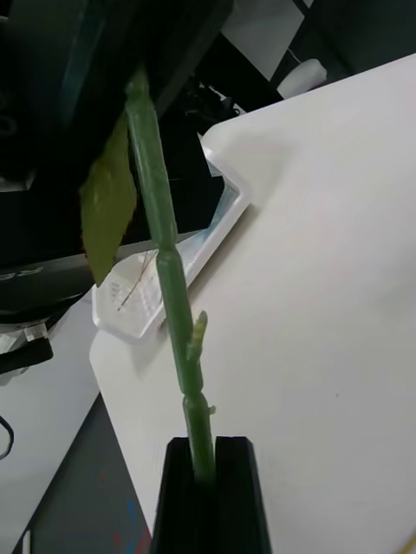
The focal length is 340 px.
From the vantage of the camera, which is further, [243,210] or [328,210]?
[243,210]

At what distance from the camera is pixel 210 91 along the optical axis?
0.992m

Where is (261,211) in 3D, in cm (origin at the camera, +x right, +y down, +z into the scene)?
(9.6, -11.1, 56.8)

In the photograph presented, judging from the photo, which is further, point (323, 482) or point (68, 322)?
point (68, 322)

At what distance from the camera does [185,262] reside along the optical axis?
0.690 m

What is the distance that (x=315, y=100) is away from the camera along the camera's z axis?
1.913 feet

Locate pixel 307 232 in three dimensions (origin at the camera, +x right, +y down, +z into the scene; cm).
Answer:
(13.9, -6.2, 45.8)

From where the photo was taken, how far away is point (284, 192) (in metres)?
0.540

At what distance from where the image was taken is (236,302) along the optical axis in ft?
1.689

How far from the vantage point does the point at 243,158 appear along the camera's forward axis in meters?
0.707

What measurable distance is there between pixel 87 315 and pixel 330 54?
2.329m

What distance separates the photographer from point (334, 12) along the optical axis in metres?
2.268

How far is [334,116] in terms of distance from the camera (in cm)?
52.1

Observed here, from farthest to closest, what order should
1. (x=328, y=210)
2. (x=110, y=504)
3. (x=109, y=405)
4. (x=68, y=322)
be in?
1. (x=68, y=322)
2. (x=110, y=504)
3. (x=109, y=405)
4. (x=328, y=210)

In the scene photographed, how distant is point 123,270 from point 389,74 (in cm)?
63.6

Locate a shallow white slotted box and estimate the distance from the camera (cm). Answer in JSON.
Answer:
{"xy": [132, 301], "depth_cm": 74.8}

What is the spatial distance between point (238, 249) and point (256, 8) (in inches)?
97.98

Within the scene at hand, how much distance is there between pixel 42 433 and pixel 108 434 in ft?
1.864
